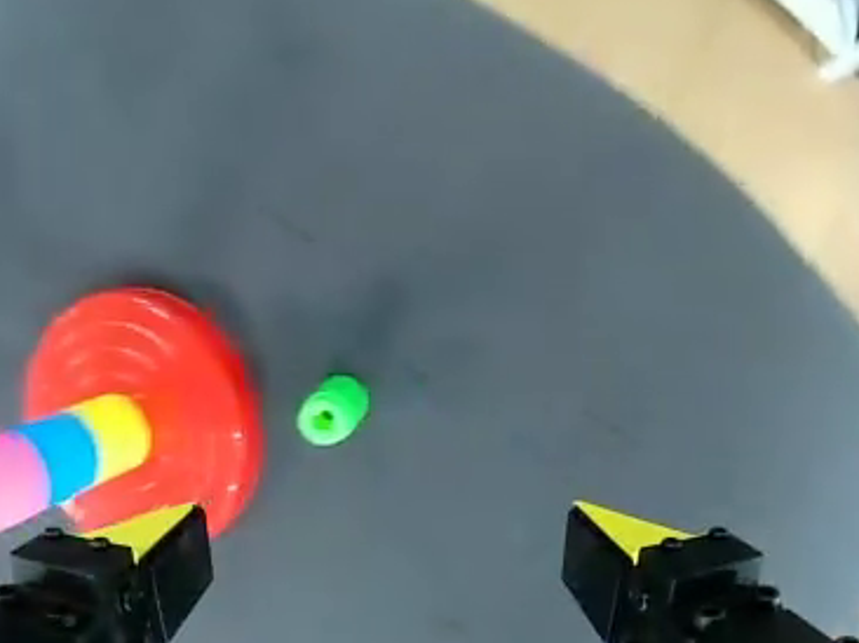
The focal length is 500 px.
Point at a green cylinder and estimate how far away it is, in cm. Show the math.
Location: (332, 411)
Opposite edges: (313, 390), (355, 431)
Apparent size = sqrt((355 - 313)**2 + (431 - 390)**2) = 59 px
Real size ~ 2.7 cm
Depth = focal length * real size / apparent size = 500 * 2.7 / 59 = 22.9 cm
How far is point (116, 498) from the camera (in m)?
0.263
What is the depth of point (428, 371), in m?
0.273
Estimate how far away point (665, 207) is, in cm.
26.0
